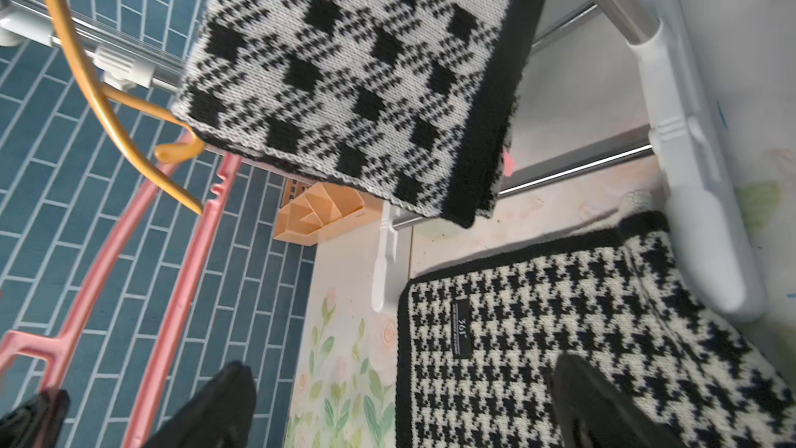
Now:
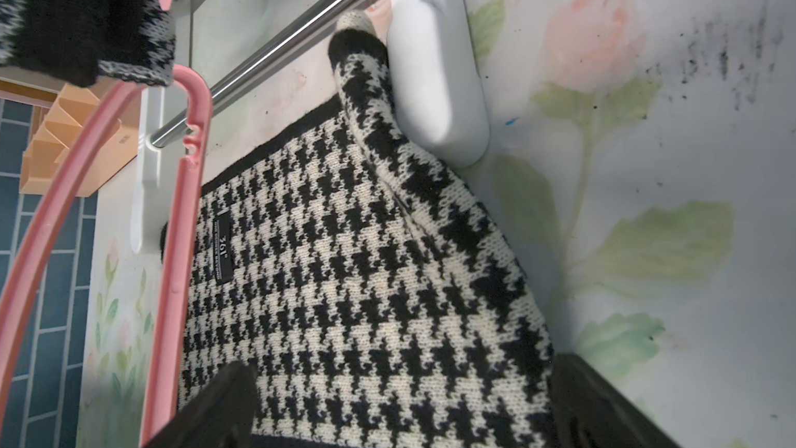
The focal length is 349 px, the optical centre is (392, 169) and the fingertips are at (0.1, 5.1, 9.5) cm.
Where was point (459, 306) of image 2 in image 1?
out of view
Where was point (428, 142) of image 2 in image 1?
[720, 308]
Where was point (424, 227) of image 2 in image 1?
[717, 380]
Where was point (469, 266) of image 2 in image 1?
[773, 428]
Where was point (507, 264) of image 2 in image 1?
out of view
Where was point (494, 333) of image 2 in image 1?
out of view
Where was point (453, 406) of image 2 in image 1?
out of view
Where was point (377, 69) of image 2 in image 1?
[669, 241]
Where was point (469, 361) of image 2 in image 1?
out of view
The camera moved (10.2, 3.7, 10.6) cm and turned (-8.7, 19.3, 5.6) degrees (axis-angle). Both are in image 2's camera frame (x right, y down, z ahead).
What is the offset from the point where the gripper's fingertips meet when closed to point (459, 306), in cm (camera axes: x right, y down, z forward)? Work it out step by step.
Match in image 1: out of view, so can't triangulate
Depth by eye ~ 16.0 cm
Right of the camera ~ 3.1 cm
Down from the camera ~ 5.8 cm
From the fingertips = (right, down, depth) - fingertips = (3.1, 5.8, 16.0) - (0.1, 5.1, 9.5) = (3.0, 0.7, 6.5) cm
Would the fingertips close on that exact spot? no
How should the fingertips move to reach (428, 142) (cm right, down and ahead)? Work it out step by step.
Match in image 1: (720, 308)
Lens distortion: small
Corrected for the turn = (720, 308) rotated by (8.7, -19.3, -5.6) degrees = (546, 208)
Parallax in x = 546 - 428 = 118 px
Pixels from centre = 546 - 392 = 154 px
Depth = (focal length * move right - pixels from centre * move ahead) / parallax = (349 * 10.2 - 154 * 10.6) / 118 = (3559.8 - 1632.4) / 118 = 1927.4 / 118 = 16.3 cm
Right of the camera = (x - centre x) * depth / focal length = (428 - 392) * 16.3 / 349 = 1.7 cm
Down from the camera = (y - centre y) * depth / focal length = (142 - 169) * 16.3 / 349 = -1.3 cm
From the fingertips = (right, down, depth) - fingertips = (1.7, -1.3, 16.3) - (0.1, 5.1, 9.5) = (1.6, -6.4, 6.8) cm
Would the fingertips close on that exact spot? no
